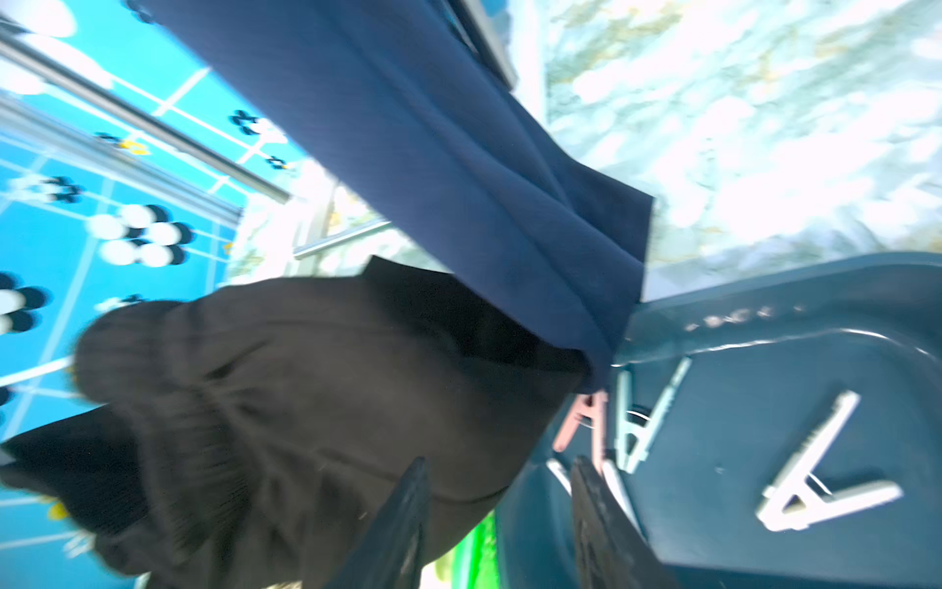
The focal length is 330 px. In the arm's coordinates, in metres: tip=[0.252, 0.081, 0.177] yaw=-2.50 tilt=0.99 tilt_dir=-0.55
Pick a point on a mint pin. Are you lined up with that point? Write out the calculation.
Mint pin: pixel (621, 429)
Where the gripper would land if lowered straight down: (606, 462)
Offset right in the picture ≈ 0.013 m
Offset up in the picture ≈ 0.019 m
Picture right, in the arm's axes = (cos(yaw), sin(yaw)) = (cos(-2.50), sin(-2.50)) = (-0.801, -0.598)
Picture up, in the arm's axes = (-sin(yaw), cos(yaw)) = (0.598, -0.801)
Move = offset right × picture right + offset up × picture up = 0.013 × (-0.801, -0.598) + 0.019 × (0.598, -0.801) = (0.001, -0.023) m
Goal = tip + move = (0.252, 0.081) + (0.001, -0.023) = (0.253, 0.058) m
Length of the move = √(0.001² + (-0.023)²) = 0.023 m
Lined up (within 0.02 m)? 0.023 ≥ 0.02, so no
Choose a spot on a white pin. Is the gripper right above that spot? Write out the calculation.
White pin: pixel (813, 449)
Where the gripper would land if lowered straight down: (606, 462)
Offset right in the picture ≈ 0.108 m
Offset up in the picture ≈ 0.007 m
Picture right, in the arm's axes = (cos(yaw), sin(yaw)) = (cos(-2.50), sin(-2.50)) = (-0.801, -0.598)
Picture up, in the arm's axes = (-sin(yaw), cos(yaw)) = (0.598, -0.801)
Move = offset right × picture right + offset up × picture up = 0.108 × (-0.801, -0.598) + 0.007 × (0.598, -0.801) = (-0.082, -0.070) m
Goal = tip + move = (0.252, 0.081) + (-0.082, -0.070) = (0.170, 0.011) m
Length of the move = √((-0.082)² + (-0.070)²) = 0.108 m
Lined up (within 0.02 m)? 0.108 ≥ 0.02, so no
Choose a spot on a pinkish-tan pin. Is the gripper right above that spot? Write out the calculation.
Pinkish-tan pin: pixel (576, 416)
Where the gripper would land if lowered straight down: (606, 462)
Offset right in the picture ≈ -0.016 m
Offset up in the picture ≈ 0.027 m
Picture right, in the arm's axes = (cos(yaw), sin(yaw)) = (cos(-2.50), sin(-2.50)) = (-0.801, -0.598)
Picture up, in the arm's axes = (-sin(yaw), cos(yaw)) = (0.598, -0.801)
Move = offset right × picture right + offset up × picture up = -0.016 × (-0.801, -0.598) + 0.027 × (0.598, -0.801) = (0.029, -0.012) m
Goal = tip + move = (0.252, 0.081) + (0.029, -0.012) = (0.281, 0.069) m
Length of the move = √(0.029² + (-0.012)²) = 0.031 m
Lined up (within 0.02 m)? 0.031 ≥ 0.02, so no
